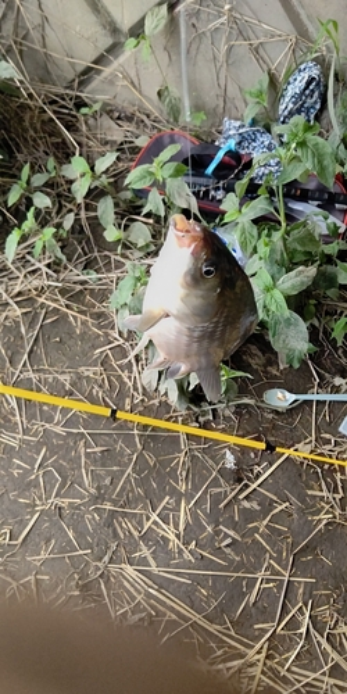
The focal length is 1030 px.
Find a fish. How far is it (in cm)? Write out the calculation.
Pixel: (195, 306)
Endpoints: (193, 219), (210, 400)
Apparent span = √((210 - 193)² + (400 - 219)²) = 182 px
Physical span ≈ 15.8 cm
Depth = focal length × physical span / apparent span = 1030 × 15.8 / 182 = 89.4 cm
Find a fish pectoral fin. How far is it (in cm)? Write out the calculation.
Pixel: (143, 319)
Endpoints: (125, 326), (165, 312)
Apparent span = √((165 - 125)² + (326 - 312)²) = 42 px
Physical span ≈ 3.8 cm
Depth = focal length × physical span / apparent span = 1030 × 3.8 / 42 = 93.2 cm
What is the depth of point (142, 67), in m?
1.361
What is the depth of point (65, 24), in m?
1.330
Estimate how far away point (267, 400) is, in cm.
122.9
